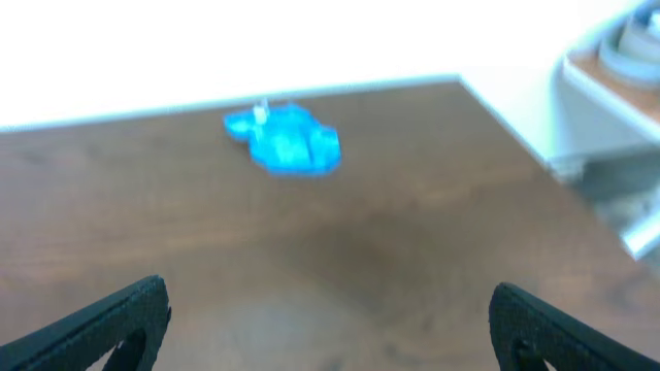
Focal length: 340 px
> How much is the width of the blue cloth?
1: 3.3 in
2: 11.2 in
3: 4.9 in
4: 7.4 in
4
